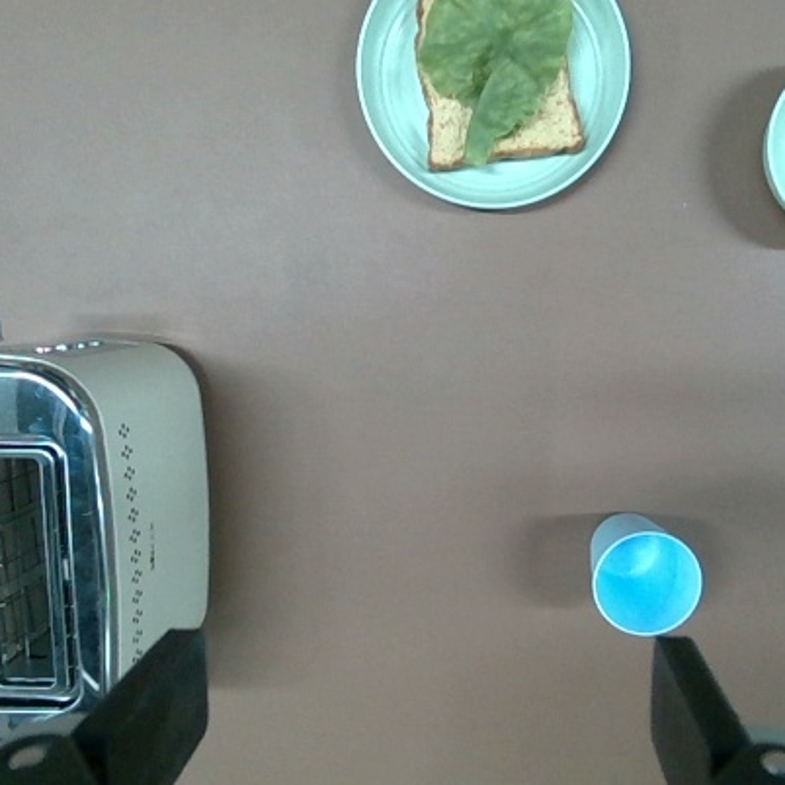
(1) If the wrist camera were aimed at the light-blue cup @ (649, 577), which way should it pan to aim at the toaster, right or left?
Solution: Left.
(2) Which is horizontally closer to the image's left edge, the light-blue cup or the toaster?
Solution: The toaster.
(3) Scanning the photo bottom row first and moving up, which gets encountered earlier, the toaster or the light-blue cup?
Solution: The light-blue cup.
